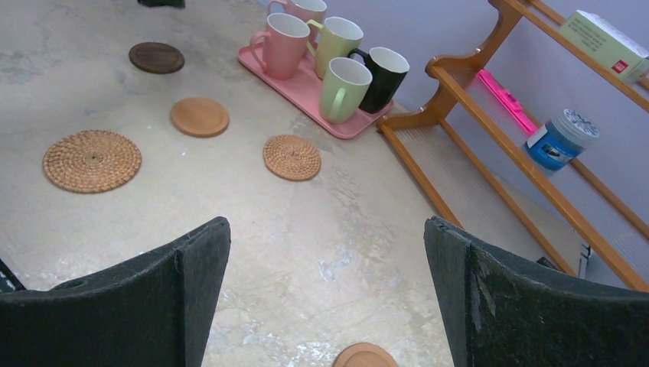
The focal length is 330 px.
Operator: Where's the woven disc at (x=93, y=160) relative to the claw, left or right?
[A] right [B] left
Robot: B
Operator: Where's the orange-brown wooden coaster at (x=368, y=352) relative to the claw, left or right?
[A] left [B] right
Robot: B
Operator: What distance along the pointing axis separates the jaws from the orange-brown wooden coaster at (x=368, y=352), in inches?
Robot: 0.5in.
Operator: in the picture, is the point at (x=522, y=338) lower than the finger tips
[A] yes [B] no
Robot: A
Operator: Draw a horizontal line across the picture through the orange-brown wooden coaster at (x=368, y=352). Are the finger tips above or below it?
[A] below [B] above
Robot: B
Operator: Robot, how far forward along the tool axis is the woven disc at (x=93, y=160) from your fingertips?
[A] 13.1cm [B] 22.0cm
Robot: B
